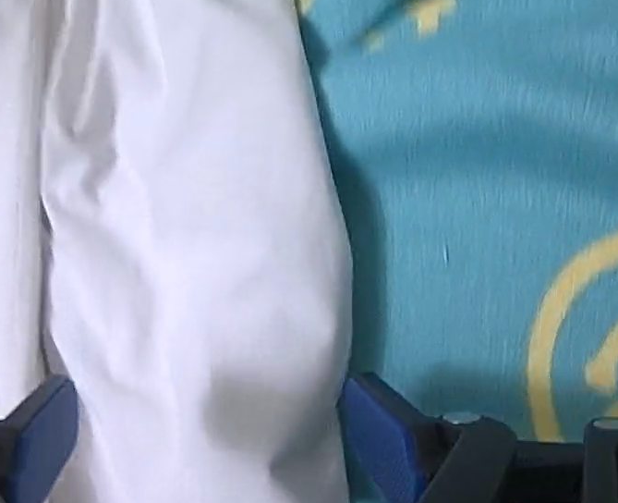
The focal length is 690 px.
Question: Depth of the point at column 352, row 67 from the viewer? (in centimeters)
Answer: It's about 21.0 cm away.

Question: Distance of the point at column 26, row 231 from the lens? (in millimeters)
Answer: Depth: 259 mm.

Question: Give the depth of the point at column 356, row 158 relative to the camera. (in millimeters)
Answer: The depth is 207 mm.

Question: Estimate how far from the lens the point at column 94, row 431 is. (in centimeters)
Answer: Looks like 23.5 cm.

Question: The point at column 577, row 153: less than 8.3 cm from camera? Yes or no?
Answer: no

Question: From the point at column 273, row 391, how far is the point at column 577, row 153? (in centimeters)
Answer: I'd say 10.7 cm.

